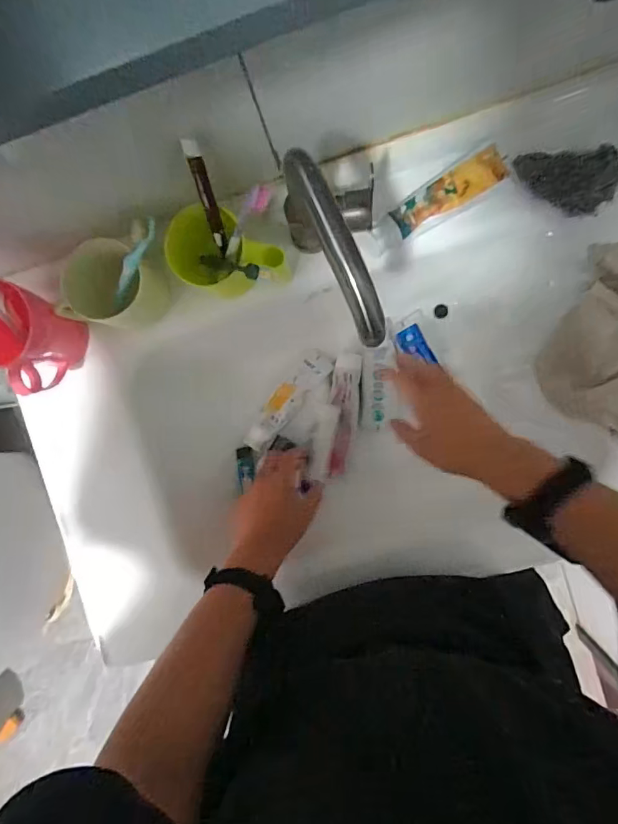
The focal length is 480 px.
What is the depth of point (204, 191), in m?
0.444
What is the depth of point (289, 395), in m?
0.664
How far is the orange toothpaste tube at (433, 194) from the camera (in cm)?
52.4
